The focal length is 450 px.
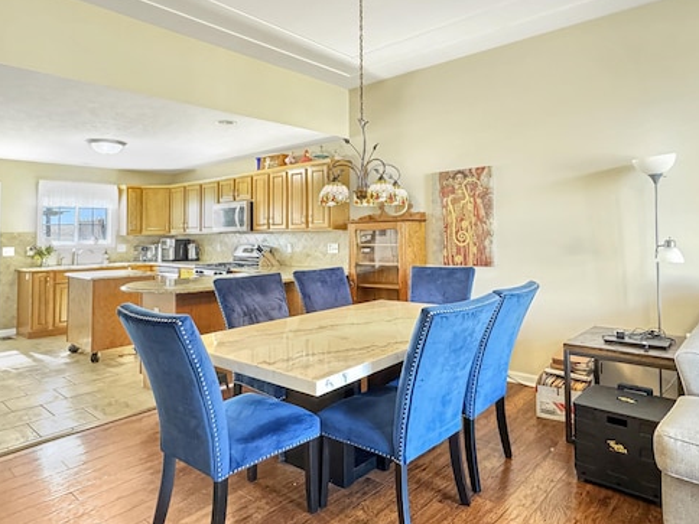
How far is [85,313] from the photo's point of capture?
4.81 metres

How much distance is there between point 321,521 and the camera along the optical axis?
1972 millimetres

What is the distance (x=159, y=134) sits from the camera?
4.66 meters

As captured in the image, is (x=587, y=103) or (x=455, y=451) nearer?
(x=455, y=451)

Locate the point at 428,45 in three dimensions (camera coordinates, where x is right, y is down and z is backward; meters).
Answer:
(0.66, -1.78, -3.69)

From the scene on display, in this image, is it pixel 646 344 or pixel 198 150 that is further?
pixel 198 150

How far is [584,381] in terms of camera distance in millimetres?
2852

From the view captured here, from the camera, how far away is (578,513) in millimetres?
1923

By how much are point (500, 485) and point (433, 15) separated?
120 inches

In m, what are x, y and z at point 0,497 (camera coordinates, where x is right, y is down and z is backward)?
(-1.68, 1.14, -2.30)

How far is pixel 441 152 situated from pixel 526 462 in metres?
2.70

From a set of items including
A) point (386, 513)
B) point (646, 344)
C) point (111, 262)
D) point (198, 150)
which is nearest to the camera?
point (386, 513)

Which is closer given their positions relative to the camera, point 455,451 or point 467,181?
point 455,451

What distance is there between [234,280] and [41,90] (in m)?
1.88

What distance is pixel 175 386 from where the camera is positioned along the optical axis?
167 centimetres

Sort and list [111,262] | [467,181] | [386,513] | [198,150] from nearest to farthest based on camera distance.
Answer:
[386,513], [467,181], [198,150], [111,262]

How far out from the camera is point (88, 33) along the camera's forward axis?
306 centimetres

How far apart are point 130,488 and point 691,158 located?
3.79m

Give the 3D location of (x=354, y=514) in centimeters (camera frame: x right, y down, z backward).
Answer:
(3, 114, -201)

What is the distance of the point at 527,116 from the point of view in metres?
3.51

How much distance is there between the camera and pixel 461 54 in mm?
3826

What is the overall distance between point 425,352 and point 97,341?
164 inches

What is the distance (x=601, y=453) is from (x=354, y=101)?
12.9ft
